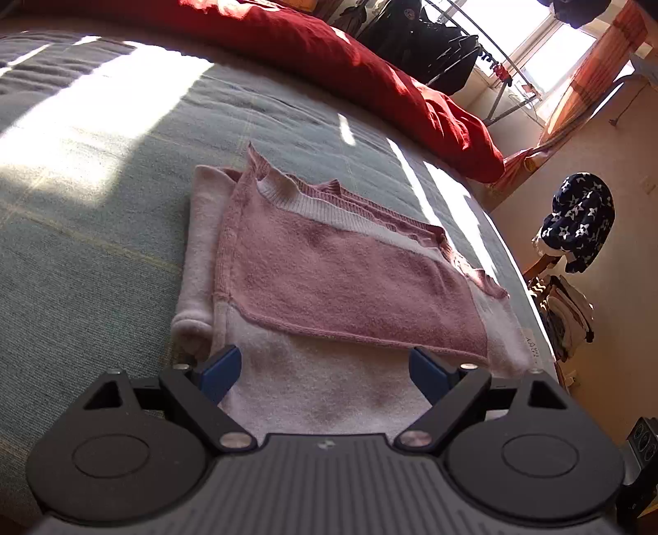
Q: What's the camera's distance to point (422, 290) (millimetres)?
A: Approximately 294 millimetres.
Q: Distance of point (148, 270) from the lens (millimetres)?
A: About 177 millimetres from the camera.
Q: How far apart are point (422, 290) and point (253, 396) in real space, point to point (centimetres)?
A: The distance is about 19.9 centimetres.
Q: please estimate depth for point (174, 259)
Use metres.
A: I'd say 0.194 metres.
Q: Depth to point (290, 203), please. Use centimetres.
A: Depth: 27.3 centimetres.
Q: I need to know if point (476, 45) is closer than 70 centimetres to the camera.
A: No.
